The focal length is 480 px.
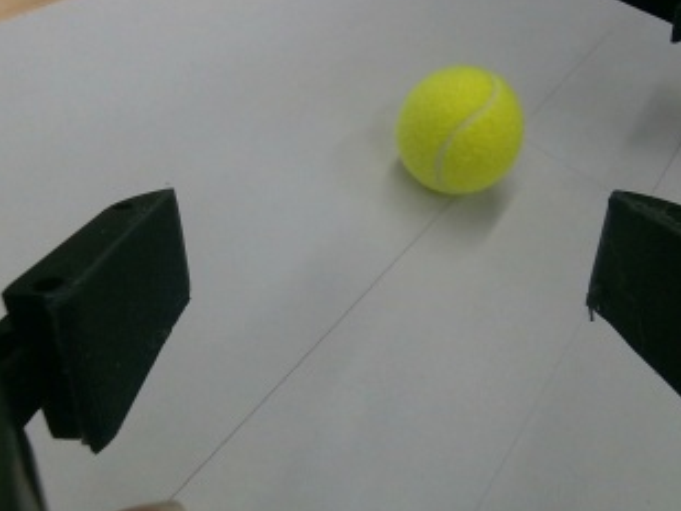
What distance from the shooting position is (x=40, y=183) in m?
0.249

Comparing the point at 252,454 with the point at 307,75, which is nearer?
the point at 252,454

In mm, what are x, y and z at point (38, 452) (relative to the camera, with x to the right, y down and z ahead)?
(-110, 72, 178)

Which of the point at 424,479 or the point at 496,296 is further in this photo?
the point at 496,296

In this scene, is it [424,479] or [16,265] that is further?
[16,265]

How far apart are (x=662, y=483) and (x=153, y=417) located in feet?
0.701

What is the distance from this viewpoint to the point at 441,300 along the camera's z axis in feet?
0.776

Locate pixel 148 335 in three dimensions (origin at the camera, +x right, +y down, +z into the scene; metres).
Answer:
(-0.033, 0.014, 0.085)

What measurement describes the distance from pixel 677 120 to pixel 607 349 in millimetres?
221

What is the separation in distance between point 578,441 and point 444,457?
0.062m

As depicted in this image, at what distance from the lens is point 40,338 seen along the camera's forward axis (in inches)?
2.58

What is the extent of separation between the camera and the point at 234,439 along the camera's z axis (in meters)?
0.189

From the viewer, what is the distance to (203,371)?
0.203 meters

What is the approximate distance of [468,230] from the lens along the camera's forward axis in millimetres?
265

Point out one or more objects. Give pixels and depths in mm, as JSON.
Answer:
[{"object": "ball", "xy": [461, 128], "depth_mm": 227}]

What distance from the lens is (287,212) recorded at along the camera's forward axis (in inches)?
10.11

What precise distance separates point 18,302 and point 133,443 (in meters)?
0.141

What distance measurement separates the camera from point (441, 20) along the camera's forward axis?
1.270 ft
